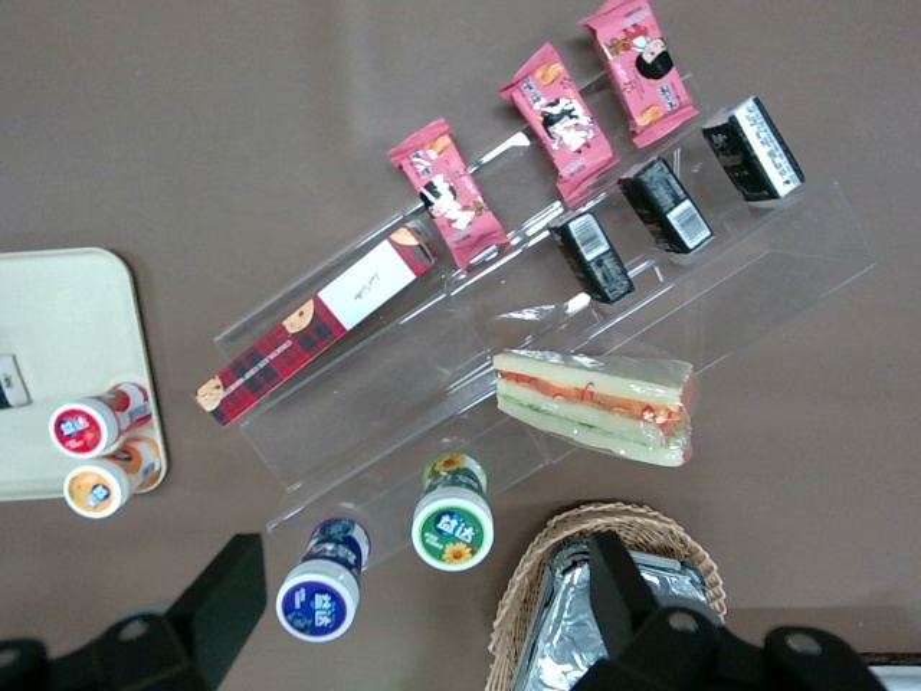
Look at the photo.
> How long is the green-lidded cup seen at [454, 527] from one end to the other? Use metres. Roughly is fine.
That's around 0.09 metres.
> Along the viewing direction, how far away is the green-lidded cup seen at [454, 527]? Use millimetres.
About 366 millimetres from the camera.
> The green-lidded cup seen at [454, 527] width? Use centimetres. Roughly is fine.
Somewhere near 5 centimetres.
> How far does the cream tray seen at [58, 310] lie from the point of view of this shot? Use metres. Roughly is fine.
Looks like 0.57 metres.
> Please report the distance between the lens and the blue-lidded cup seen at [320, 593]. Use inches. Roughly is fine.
Approximately 15 inches.
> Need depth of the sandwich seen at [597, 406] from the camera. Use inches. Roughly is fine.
About 14 inches from the camera.
